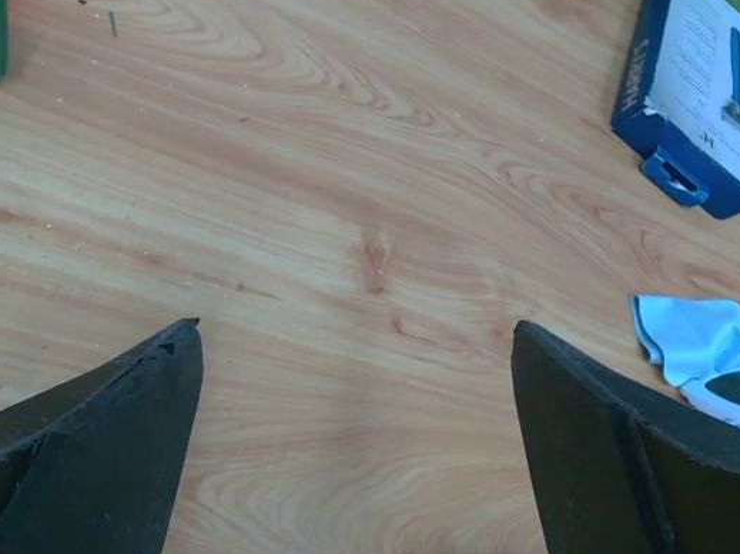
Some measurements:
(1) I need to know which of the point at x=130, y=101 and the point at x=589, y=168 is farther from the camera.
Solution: the point at x=589, y=168
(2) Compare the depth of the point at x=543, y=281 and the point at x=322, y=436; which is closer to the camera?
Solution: the point at x=322, y=436
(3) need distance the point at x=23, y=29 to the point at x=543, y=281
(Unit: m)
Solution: 0.282 metres
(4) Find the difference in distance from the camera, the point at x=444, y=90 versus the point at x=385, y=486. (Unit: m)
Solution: 0.095 metres
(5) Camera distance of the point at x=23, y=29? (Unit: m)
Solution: 0.251 metres
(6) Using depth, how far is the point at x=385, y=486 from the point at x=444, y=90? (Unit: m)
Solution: 0.224 metres
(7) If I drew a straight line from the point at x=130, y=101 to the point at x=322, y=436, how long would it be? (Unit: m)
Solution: 0.166 metres
